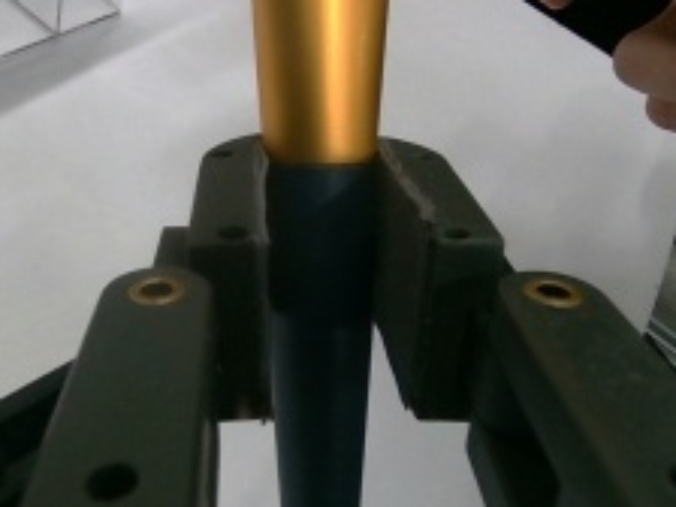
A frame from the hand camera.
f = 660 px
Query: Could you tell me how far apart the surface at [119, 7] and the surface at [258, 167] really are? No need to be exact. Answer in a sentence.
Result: My estimate is 0.26 metres.
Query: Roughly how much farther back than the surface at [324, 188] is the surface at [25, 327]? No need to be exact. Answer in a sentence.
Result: Depth difference is 0.11 metres.
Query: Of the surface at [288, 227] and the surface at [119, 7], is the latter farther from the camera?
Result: Yes
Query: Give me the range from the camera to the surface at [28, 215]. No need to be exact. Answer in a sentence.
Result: The depth is 0.22 metres.
